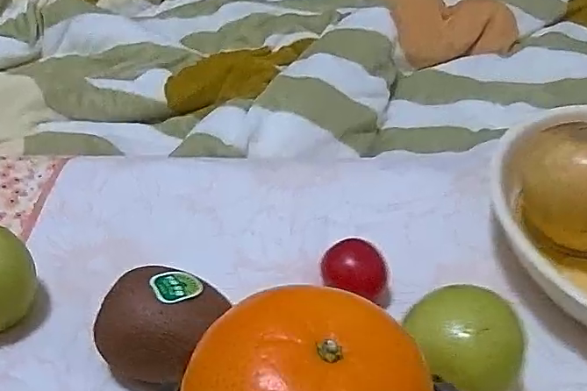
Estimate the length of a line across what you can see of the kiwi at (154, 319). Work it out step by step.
Real size ≈ 5.6 cm
Edges: (115, 378), (188, 272)
Size in pixels = √((188 - 115)² + (378 - 272)²) = 129 px
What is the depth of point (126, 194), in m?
0.374
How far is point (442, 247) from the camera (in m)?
0.341
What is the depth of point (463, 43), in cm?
89.1
